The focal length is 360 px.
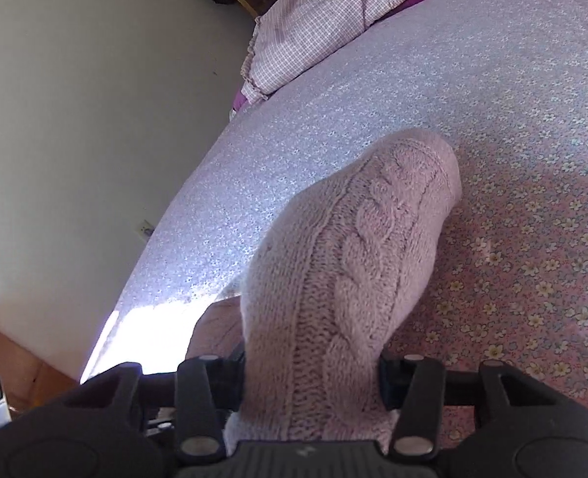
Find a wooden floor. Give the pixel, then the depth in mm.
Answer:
(3,363), 1057 mm

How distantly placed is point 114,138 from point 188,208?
1308mm

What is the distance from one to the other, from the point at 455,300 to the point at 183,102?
2.253 metres

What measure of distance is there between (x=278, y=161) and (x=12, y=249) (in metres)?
1.394

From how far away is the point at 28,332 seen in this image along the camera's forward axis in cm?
123.2

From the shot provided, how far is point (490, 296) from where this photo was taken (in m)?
0.209

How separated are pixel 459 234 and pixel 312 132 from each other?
0.384 meters

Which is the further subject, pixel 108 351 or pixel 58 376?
pixel 58 376

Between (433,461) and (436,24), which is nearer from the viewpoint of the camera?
(433,461)

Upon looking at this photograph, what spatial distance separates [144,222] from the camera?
182.0cm

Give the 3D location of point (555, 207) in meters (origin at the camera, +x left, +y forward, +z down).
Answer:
(-0.185, 0.209, -0.025)

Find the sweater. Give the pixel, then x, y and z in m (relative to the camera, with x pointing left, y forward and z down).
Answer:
(351, 255), at (-0.019, 0.121, 0.005)

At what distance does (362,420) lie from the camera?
0.098 metres

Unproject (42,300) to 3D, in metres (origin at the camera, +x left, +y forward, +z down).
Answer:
(1.122, 1.319, 0.256)

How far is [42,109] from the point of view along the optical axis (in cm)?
144.7

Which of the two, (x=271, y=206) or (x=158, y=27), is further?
(x=158, y=27)

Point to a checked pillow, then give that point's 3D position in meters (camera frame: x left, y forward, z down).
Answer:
(327, 15), at (-0.081, 0.812, -0.580)

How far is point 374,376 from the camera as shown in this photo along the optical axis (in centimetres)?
10.5

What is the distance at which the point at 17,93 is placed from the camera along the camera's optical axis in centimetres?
133.4

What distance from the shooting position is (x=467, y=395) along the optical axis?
0.266 ft
